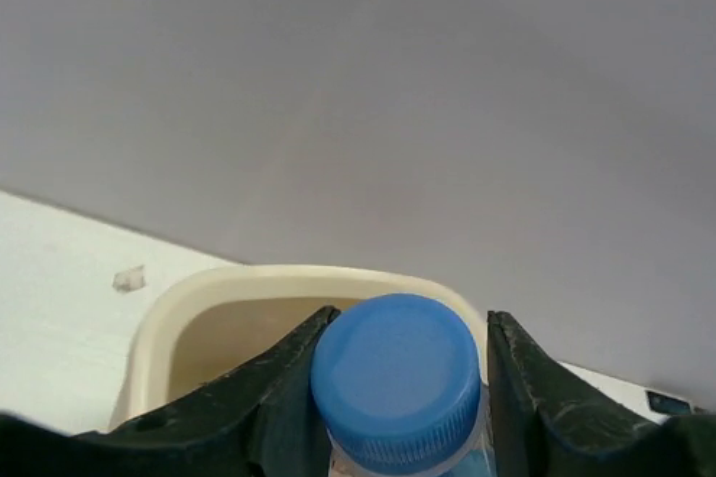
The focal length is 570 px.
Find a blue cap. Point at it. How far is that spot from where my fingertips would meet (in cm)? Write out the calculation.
Where the fingertips would meet: pixel (415, 322), depth: about 14.9 cm
Blue cap: pixel (397, 386), depth: about 11.2 cm
Ahead = object depth - fingertip depth = 11.2 - 14.9 = -3.7 cm
Right of the fingertips: about -0.2 cm
Down from the fingertips: about 0.9 cm
Straight-line distance = sqrt(ahead^2 + right^2 + down^2) = sqrt((-3.7)^2 + (-0.2)^2 + 0.9^2) = 3.8 cm
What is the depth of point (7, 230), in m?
0.47
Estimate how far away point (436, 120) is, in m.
0.43
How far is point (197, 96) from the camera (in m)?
0.41
